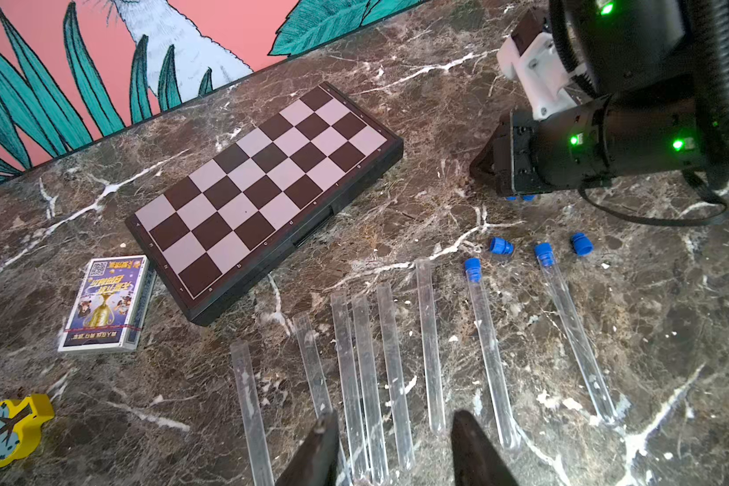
fingers closest to the blue stopper at pixel x=581, y=243 or the test tube at pixel x=422, y=265: the test tube
the chessboard at pixel x=235, y=217 horizontal side vs hand: left
the chessboard at pixel x=235, y=217 ahead of fingertips along the approach axis: 9.1 in
